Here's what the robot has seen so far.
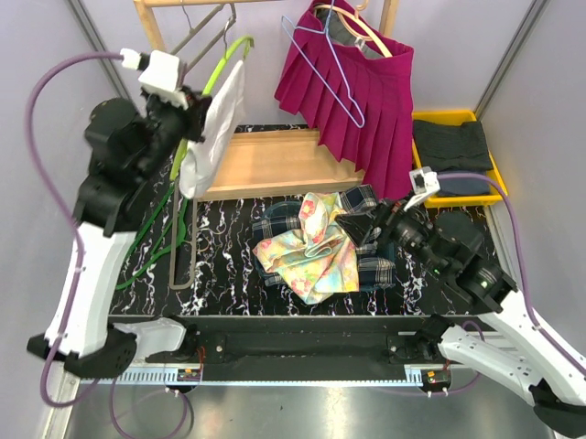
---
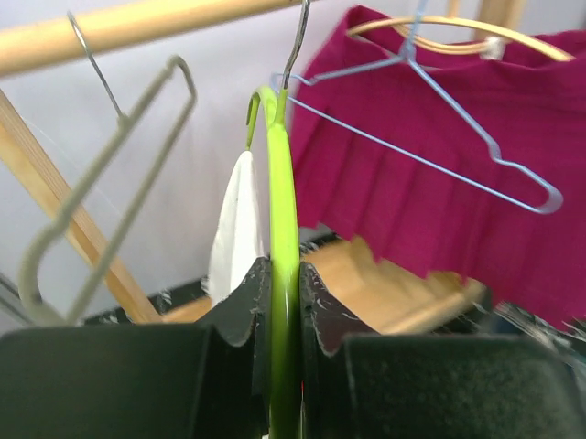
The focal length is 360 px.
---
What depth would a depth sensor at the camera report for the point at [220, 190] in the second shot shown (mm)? 662
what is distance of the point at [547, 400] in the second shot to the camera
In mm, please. 30
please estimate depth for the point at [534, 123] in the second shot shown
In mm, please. 382
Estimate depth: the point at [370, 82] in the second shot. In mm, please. 465
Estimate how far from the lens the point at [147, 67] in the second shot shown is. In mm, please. 483
